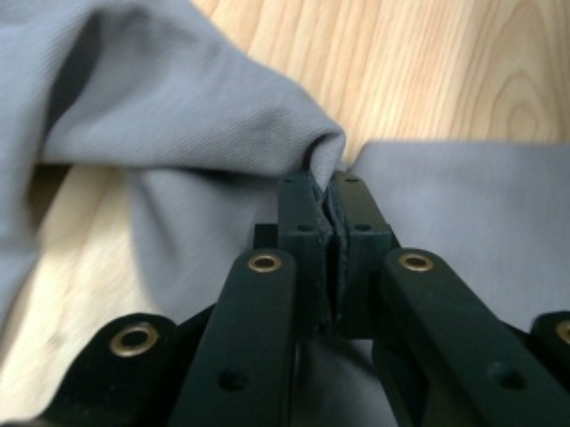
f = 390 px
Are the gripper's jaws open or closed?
The gripper's jaws are closed.
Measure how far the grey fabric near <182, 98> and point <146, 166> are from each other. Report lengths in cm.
2.2
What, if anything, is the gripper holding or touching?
The gripper is pinching a fold of grey cloth.
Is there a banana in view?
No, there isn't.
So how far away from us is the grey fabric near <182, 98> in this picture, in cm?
10.9
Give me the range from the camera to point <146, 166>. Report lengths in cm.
10.2
